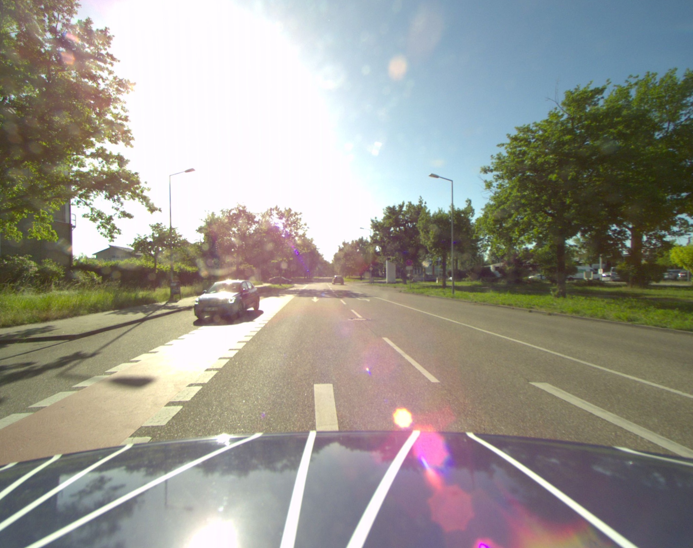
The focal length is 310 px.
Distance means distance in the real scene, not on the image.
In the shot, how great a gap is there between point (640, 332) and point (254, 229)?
42.2 meters

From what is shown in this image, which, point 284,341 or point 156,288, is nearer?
point 284,341

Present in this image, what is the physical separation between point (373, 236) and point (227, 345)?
33871 millimetres

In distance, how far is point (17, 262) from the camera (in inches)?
610

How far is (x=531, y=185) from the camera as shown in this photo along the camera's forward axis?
47.6ft

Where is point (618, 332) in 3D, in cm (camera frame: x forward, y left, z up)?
(1018, -807, -177)

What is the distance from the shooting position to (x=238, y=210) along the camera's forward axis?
147 feet

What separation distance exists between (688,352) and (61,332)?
16.3m

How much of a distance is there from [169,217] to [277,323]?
13334mm

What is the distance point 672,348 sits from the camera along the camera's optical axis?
26.4ft

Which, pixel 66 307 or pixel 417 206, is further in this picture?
pixel 417 206

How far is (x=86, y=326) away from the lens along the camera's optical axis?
955cm

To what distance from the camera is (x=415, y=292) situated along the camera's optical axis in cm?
2754

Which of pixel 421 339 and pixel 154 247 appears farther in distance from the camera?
pixel 154 247

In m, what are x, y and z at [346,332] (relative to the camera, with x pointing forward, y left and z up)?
(8.79, 0.08, -1.68)

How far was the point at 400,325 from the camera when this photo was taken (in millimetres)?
10144

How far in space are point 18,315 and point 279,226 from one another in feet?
98.7

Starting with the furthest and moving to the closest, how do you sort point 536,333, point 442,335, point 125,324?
point 125,324 > point 536,333 > point 442,335

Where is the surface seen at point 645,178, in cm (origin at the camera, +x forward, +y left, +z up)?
(1379, -1185, 383)

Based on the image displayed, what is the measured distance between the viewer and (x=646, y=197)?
38.8ft

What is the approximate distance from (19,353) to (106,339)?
6.23 ft

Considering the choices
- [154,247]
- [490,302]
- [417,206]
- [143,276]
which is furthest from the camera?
[417,206]

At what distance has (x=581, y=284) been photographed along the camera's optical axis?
26.8 metres
